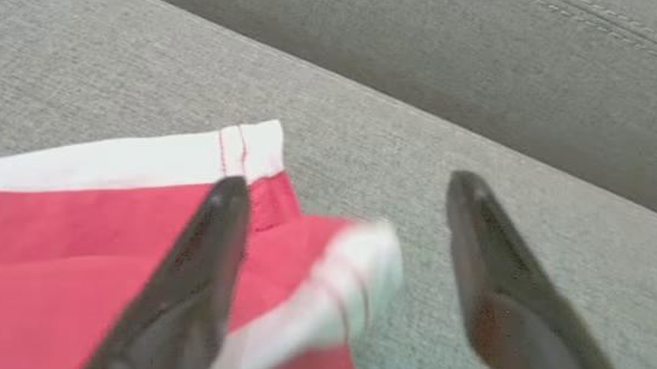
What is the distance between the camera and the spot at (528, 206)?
18.9 cm
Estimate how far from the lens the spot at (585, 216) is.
19.3 cm
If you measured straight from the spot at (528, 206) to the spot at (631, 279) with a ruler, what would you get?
3.7 cm
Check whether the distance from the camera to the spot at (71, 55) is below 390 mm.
yes
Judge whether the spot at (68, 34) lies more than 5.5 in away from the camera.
yes
